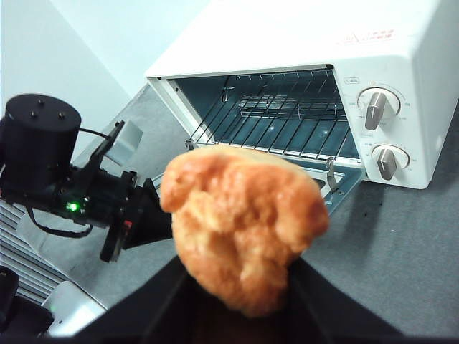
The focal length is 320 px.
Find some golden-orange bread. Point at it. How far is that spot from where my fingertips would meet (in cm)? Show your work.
Where the fingertips would meet: pixel (237, 248), depth ≈ 12.3 cm
Golden-orange bread: pixel (247, 209), depth ≈ 8.3 cm
Ahead = object depth − fingertip depth = 8.3 − 12.3 = -4.0 cm
Right of the fingertips ≈ 0.2 cm
Down from the fingertips ≈ -2.0 cm
Distance = √(ahead² + right² + down²) = √((-4.0)² + 0.2² + (-2.0)²) = 4.5 cm
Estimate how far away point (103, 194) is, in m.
0.335
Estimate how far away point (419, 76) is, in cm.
26.4
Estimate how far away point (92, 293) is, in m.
0.522
